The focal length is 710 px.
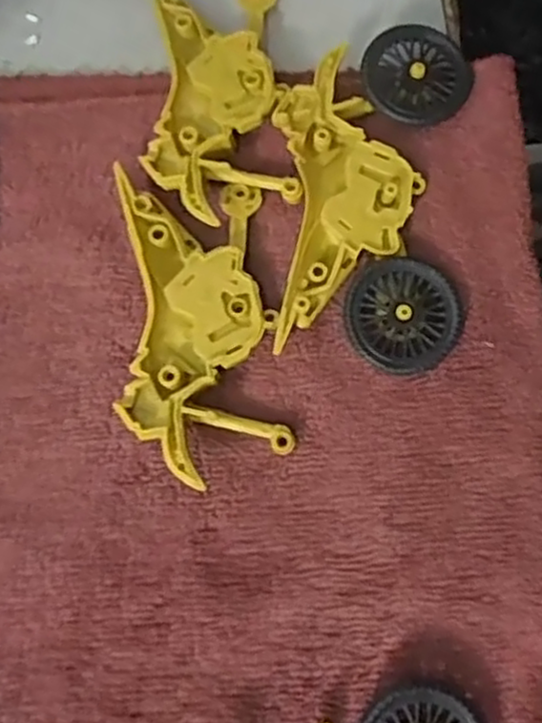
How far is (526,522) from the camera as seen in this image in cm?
22.2

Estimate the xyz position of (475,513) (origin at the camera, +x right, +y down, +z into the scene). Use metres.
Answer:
(0.065, 0.048, 0.225)

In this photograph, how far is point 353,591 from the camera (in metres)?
0.228

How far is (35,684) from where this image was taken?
0.233 meters

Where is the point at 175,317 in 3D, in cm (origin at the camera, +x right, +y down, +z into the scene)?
(-3.1, -1.5, 23.9)

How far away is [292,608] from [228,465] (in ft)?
0.155

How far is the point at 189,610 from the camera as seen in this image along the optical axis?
0.231 meters

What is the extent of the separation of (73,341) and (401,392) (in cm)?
11.0

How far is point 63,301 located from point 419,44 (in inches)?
6.05

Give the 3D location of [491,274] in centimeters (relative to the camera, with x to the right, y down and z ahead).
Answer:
(7.5, -3.0, 23.4)

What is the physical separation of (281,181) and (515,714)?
181 millimetres

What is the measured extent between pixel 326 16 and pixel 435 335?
132mm

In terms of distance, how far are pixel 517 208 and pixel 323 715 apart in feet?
0.558

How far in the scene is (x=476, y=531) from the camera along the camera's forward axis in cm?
22.4

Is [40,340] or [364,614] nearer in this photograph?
[364,614]

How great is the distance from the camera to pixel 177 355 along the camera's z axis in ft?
0.784

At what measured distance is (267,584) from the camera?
0.755 feet

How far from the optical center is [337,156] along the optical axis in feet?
0.802

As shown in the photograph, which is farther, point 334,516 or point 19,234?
point 19,234

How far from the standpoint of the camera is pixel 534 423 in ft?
0.739
